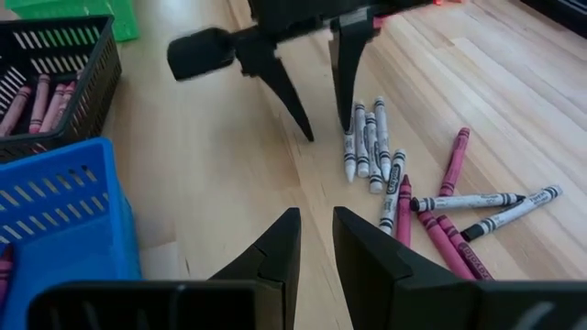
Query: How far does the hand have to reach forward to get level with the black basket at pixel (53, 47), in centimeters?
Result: about 20.5 cm
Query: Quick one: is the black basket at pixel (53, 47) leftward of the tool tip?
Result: yes
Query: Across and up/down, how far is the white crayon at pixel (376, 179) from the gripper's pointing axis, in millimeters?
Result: right 51 mm / down 29 mm
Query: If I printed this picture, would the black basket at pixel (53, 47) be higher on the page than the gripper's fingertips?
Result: yes
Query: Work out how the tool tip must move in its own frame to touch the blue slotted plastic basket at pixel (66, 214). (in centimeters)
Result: left 15.5 cm / down 4.0 cm / forward 7.1 cm
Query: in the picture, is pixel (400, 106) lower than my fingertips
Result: no
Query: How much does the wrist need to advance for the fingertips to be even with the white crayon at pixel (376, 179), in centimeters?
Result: about 10.5 cm
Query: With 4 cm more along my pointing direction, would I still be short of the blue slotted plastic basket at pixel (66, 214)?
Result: yes
